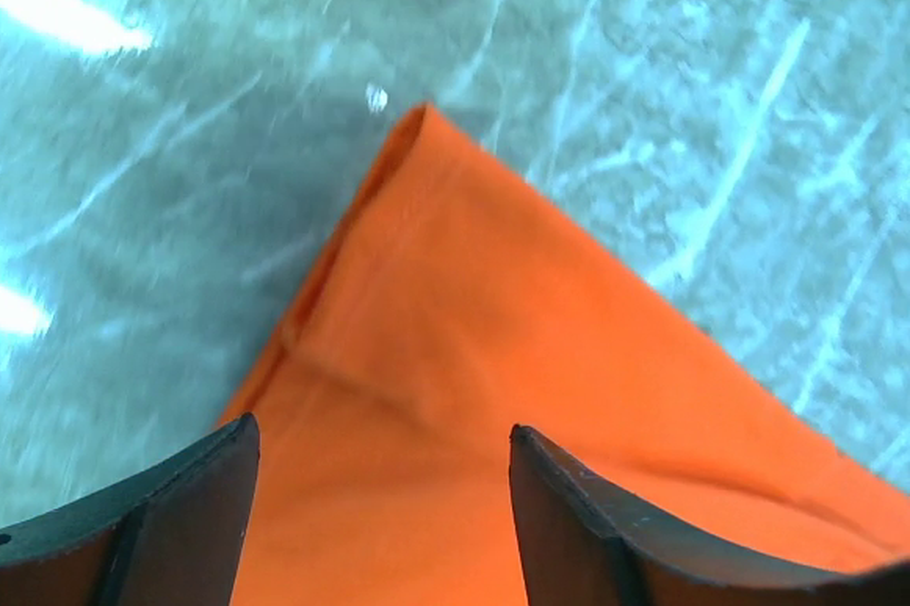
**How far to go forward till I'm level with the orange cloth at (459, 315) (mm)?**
69

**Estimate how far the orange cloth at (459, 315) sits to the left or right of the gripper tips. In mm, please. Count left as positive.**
-24

